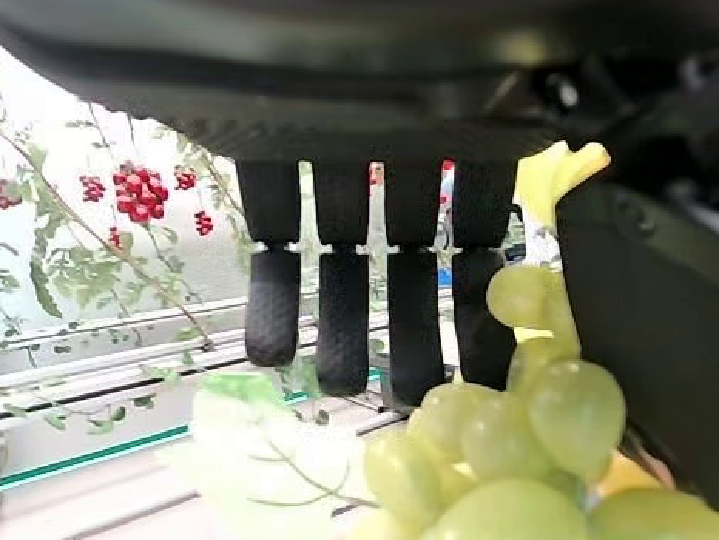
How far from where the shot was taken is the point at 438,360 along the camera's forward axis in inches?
5.34

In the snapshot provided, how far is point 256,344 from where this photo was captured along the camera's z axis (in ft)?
0.450

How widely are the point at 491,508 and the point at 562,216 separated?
4.8cm

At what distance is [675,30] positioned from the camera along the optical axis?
0.051 m

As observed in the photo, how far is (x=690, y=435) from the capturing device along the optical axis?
0.231 feet

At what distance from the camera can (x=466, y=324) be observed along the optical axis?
0.408 ft

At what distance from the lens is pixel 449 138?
7.2cm

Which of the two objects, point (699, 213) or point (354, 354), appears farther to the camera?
point (354, 354)

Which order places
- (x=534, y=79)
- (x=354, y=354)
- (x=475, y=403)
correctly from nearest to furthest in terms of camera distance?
1. (x=534, y=79)
2. (x=475, y=403)
3. (x=354, y=354)

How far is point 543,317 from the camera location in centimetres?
10.2

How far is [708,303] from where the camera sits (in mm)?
62

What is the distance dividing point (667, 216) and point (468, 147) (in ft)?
0.098

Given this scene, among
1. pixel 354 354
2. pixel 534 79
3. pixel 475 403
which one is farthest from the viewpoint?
pixel 354 354

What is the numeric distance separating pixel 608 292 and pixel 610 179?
18mm

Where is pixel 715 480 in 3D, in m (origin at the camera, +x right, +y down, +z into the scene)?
(0.055, 0.033, 0.070)

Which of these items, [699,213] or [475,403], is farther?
[475,403]

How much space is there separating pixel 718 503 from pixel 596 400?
0.024 meters

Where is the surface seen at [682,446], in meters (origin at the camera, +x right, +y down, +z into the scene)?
(0.052, 0.028, 0.072)

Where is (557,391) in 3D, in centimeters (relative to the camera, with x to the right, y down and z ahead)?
(3.4, 2.0, 7.8)

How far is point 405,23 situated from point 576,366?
2.37 inches

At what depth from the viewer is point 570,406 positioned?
7.5 centimetres

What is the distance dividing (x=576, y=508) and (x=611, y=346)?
2.7cm

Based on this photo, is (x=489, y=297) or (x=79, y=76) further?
(x=489, y=297)
